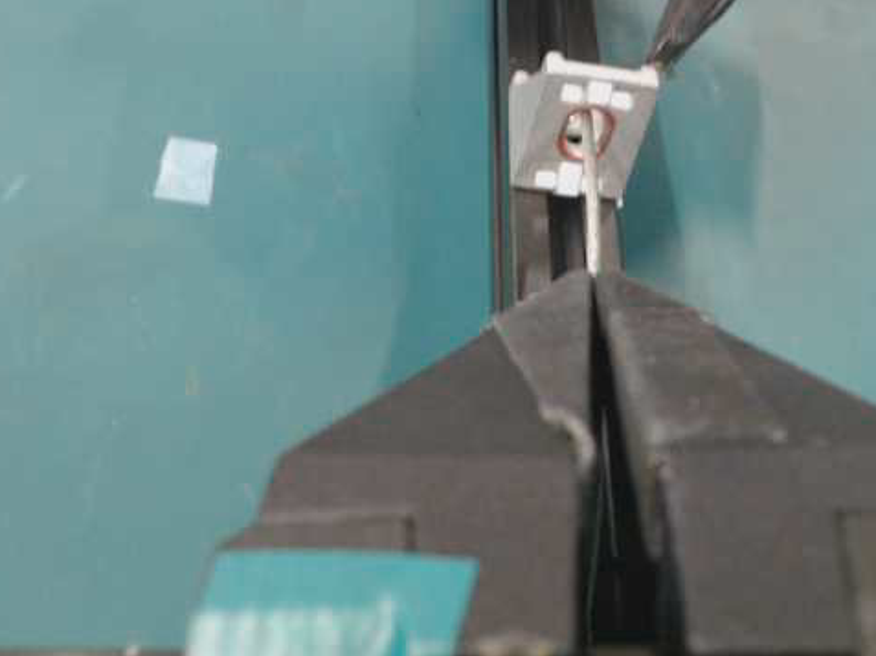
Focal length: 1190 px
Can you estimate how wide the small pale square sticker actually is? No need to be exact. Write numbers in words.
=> eleven millimetres
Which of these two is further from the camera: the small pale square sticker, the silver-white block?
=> the small pale square sticker
